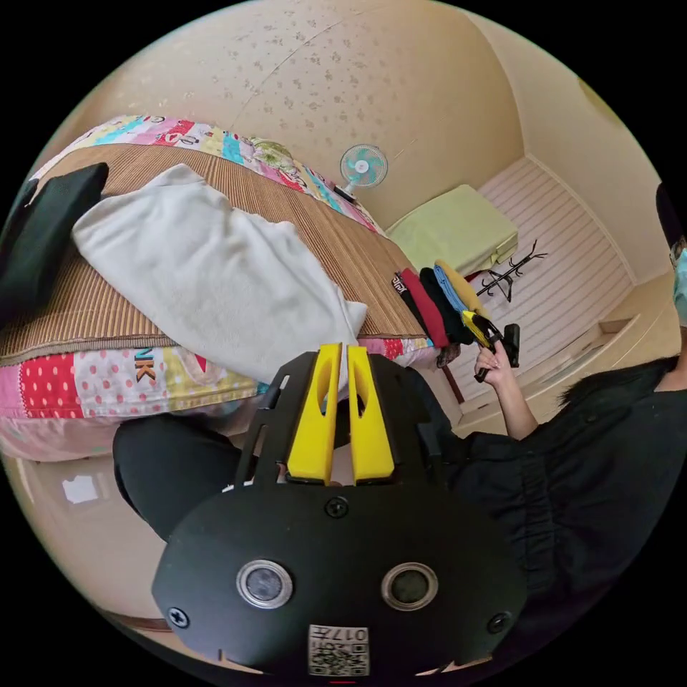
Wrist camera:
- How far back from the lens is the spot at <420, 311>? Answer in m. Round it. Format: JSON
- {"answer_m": 0.83}
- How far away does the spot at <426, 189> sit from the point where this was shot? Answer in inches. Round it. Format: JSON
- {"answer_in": 72}
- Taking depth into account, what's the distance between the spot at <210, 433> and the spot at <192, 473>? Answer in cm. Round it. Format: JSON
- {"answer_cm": 8}
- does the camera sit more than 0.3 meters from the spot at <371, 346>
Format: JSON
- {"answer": true}
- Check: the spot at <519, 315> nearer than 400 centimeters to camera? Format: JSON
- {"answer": true}
